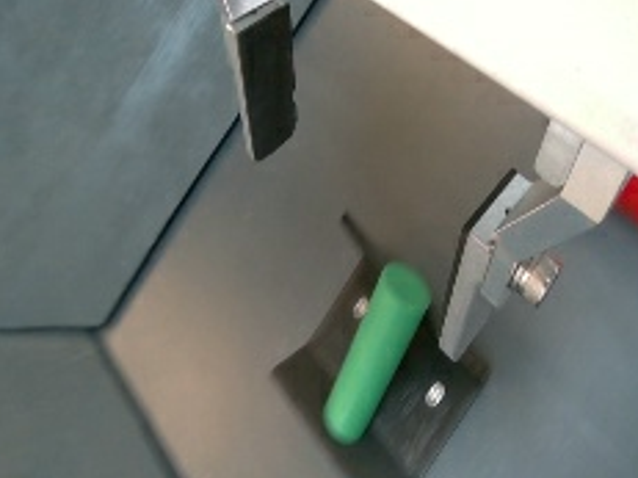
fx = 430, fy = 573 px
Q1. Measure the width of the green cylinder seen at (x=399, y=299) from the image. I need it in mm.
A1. 30 millimeters

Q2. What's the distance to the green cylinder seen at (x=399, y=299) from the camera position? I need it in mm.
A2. 253 millimeters

